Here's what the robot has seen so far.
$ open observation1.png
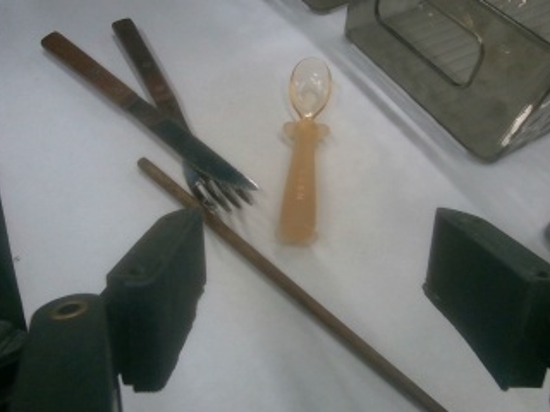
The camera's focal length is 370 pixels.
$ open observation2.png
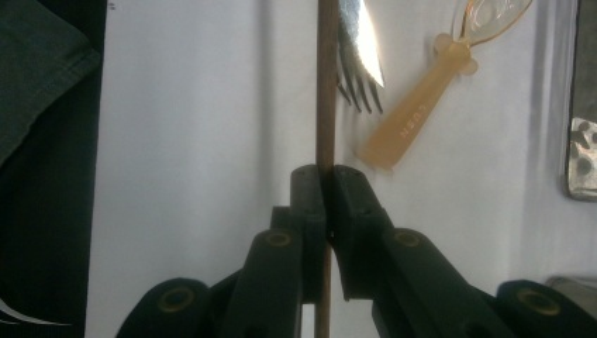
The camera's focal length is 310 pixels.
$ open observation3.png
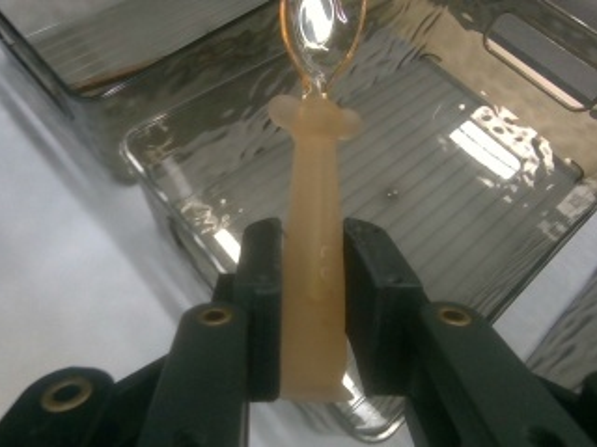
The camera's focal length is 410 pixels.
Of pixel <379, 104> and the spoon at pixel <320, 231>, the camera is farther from pixel <379, 104>.
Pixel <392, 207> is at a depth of 25.9cm.
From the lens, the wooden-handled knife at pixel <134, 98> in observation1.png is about 23.8cm away.
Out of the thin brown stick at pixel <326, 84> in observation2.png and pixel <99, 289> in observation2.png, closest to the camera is the thin brown stick at pixel <326, 84> in observation2.png.
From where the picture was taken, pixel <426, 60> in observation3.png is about 32.7cm away.
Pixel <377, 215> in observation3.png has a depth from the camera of 25.5cm.
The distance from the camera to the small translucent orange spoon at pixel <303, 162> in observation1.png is 20.3cm.
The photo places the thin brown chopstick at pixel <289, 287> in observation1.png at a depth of 17.6cm.
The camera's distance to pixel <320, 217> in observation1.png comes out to 20.0cm.
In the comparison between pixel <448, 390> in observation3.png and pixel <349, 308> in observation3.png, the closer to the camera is pixel <448, 390> in observation3.png.
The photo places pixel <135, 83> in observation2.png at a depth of 13.8cm.
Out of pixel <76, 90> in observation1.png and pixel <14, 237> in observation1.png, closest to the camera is pixel <14, 237> in observation1.png.
